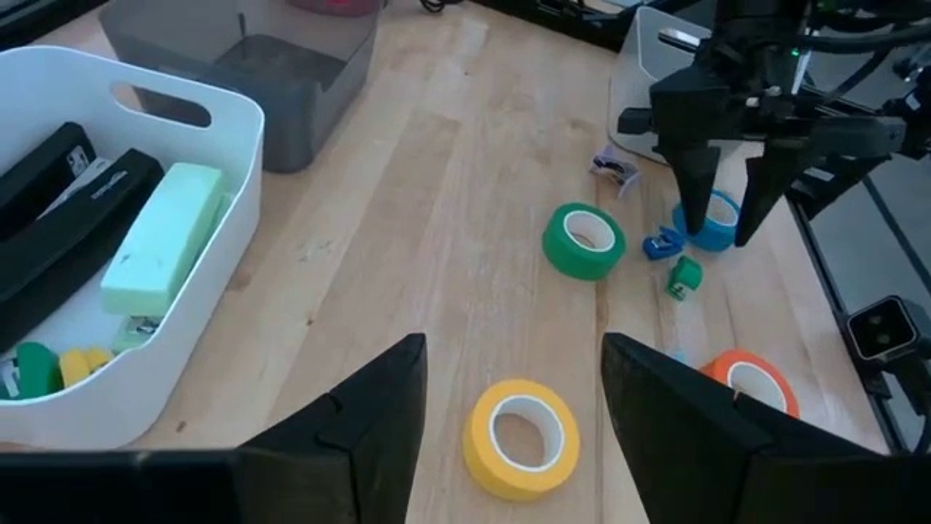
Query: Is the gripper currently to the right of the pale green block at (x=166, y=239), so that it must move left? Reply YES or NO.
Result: YES
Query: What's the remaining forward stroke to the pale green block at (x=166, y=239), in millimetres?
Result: 133
